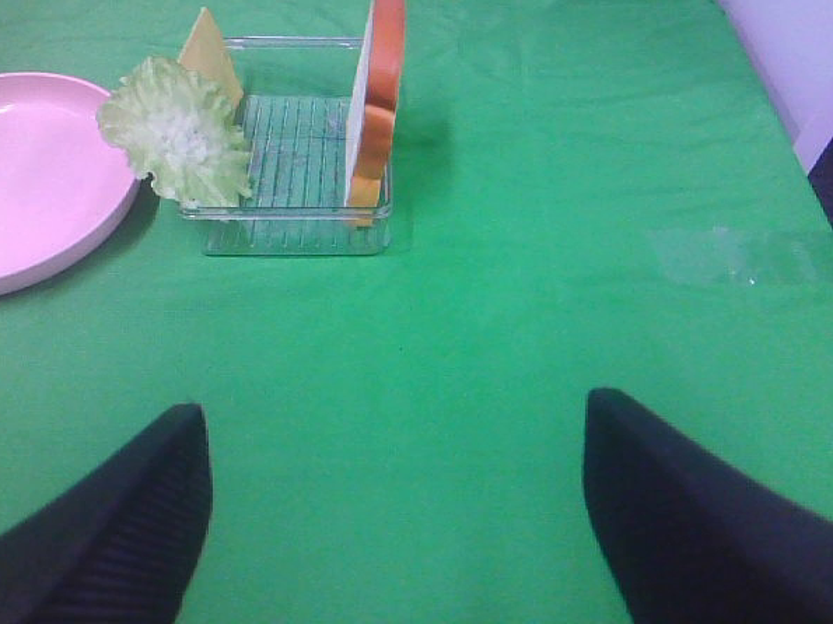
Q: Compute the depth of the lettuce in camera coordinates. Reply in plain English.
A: Around 44.7 centimetres.
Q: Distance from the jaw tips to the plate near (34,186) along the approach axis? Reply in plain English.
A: It's 37.3 centimetres.
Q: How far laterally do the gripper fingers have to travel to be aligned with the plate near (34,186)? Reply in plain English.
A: 23.5 centimetres left.
